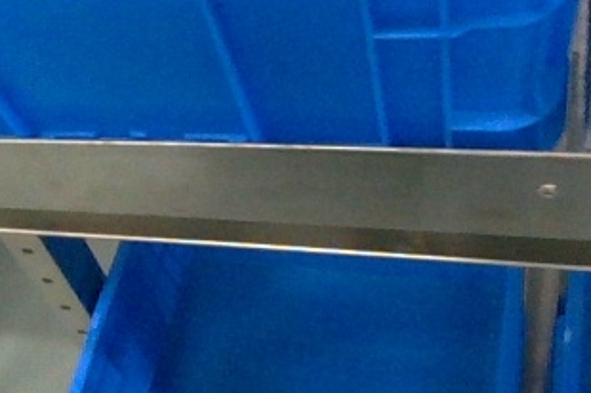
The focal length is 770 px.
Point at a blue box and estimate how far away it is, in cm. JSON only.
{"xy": [180, 342], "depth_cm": 92.0}
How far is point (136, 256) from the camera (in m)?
0.84
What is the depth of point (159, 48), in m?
0.33
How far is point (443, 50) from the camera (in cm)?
29.6
